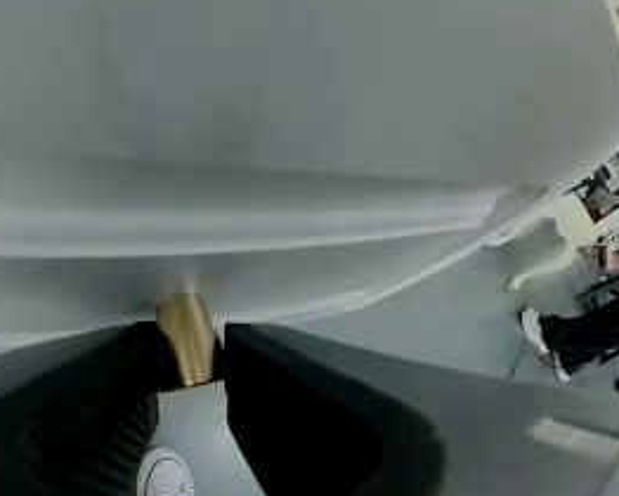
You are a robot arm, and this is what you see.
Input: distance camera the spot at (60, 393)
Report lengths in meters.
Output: Approximately 0.07 meters.
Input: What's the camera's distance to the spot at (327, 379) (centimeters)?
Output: Approximately 10 centimeters.
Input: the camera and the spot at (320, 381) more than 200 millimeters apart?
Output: No.
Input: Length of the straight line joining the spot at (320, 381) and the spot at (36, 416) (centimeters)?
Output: Approximately 7 centimeters.
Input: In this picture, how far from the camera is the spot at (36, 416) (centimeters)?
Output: Approximately 6 centimeters.
